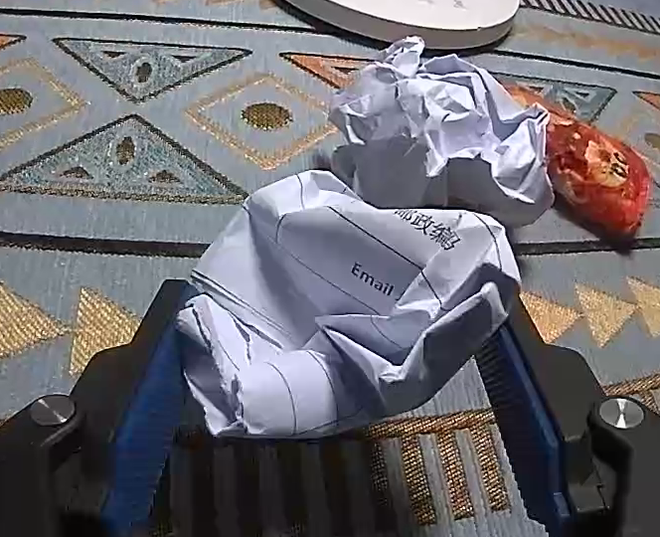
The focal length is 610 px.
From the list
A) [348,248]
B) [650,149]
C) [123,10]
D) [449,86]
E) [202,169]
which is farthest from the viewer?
[650,149]

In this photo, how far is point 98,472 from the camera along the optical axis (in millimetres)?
72

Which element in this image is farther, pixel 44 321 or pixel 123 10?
pixel 123 10

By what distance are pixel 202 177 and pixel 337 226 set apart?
0.096m

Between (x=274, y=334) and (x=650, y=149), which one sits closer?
(x=274, y=334)

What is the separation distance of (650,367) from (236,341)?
0.151 m

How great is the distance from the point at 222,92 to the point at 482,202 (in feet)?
0.379

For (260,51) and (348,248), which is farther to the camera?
(260,51)

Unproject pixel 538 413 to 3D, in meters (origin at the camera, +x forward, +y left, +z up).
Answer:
(0.083, -0.029, -0.022)

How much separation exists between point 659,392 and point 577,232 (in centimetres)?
7.3

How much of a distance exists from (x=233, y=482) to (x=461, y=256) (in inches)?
3.17

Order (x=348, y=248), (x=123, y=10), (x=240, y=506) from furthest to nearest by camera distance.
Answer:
(x=123, y=10), (x=240, y=506), (x=348, y=248)

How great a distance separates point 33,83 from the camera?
0.697ft

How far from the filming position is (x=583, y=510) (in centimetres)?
6.8

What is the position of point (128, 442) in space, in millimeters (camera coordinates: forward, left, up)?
(79, 27, -25)

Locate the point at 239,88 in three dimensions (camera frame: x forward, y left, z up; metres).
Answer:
(0.237, 0.037, 0.072)

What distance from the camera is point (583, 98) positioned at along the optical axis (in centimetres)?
29.3

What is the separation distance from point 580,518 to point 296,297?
73 mm

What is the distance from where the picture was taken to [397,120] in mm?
167

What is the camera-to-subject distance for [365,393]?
11.4 cm

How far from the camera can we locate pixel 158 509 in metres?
0.135

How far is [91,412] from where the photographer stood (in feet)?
0.267

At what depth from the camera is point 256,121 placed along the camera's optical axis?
227mm
